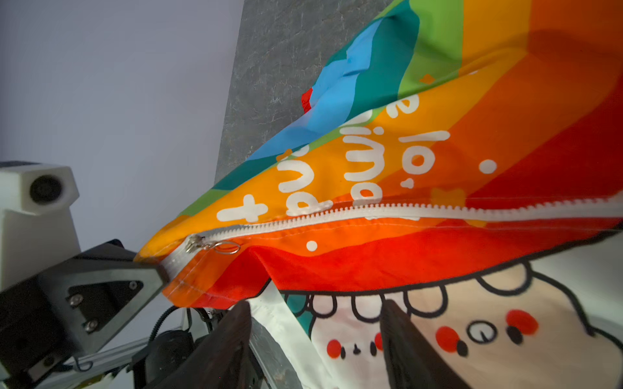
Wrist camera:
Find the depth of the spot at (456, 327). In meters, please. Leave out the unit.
0.130
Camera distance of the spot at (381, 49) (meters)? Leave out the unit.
0.173
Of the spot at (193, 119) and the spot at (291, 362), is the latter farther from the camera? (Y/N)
N
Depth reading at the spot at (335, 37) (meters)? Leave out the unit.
0.277
